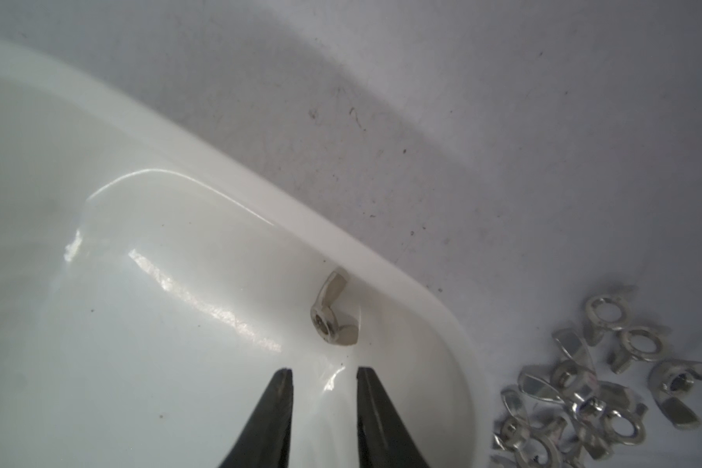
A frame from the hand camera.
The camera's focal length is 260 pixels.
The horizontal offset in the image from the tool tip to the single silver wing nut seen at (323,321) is 0.3 centimetres left.
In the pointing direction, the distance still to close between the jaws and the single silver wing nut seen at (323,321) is 3.2 centimetres.
